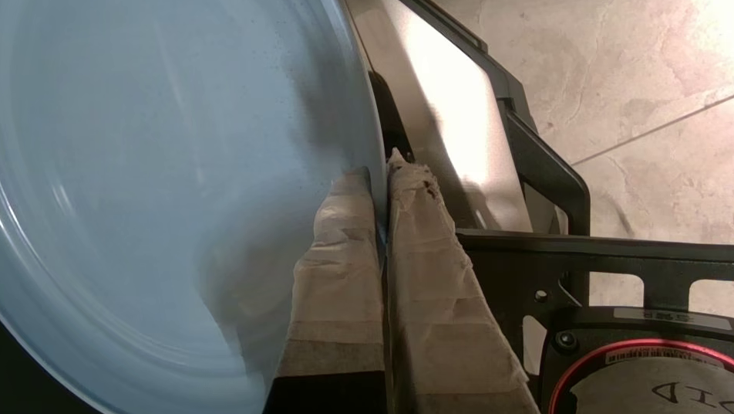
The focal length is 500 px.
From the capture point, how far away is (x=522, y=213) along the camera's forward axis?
0.454 meters

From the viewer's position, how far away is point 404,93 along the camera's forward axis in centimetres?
44.2

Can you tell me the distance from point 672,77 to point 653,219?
0.166m

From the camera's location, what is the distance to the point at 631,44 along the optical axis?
57.2 cm

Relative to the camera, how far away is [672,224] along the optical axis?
606 mm

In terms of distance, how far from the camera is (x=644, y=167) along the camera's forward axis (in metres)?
0.602

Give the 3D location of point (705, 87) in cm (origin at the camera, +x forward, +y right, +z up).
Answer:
(55.4, 36.8, 13.0)

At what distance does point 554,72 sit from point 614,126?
95mm

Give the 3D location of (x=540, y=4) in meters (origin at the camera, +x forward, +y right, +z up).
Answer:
(0.599, 0.206, 0.242)

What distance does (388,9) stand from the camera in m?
0.433

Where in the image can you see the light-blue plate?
(113,181)

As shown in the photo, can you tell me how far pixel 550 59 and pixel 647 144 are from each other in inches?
5.89

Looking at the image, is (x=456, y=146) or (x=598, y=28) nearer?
(x=456, y=146)

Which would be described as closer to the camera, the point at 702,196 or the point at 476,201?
the point at 476,201

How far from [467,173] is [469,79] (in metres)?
0.081

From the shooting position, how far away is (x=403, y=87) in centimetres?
44.1

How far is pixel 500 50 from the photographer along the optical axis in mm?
636
